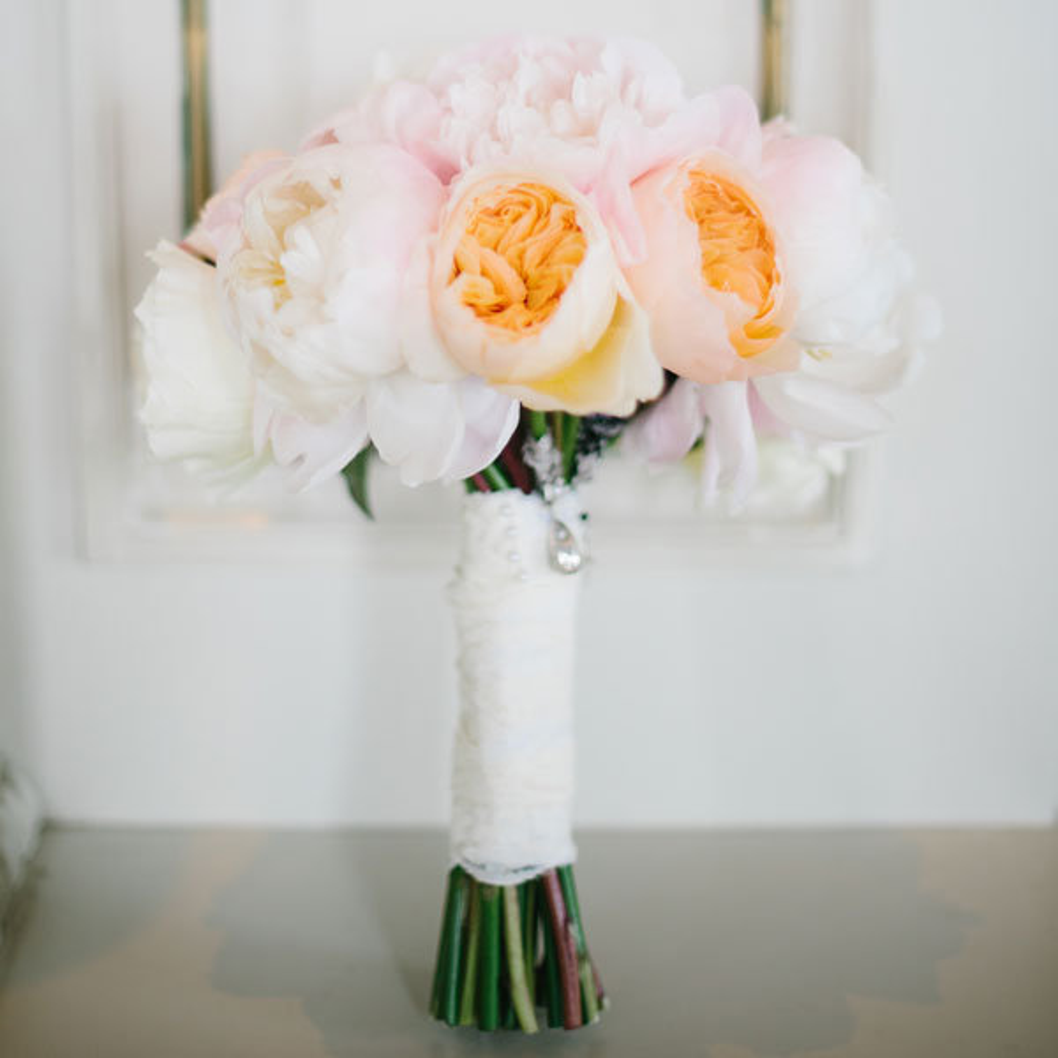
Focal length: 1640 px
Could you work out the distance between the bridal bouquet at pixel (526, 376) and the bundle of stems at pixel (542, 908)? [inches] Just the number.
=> 8.7
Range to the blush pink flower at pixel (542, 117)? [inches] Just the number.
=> 21.4
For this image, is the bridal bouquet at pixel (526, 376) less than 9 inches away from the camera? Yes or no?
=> No
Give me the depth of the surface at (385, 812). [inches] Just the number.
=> 31.4
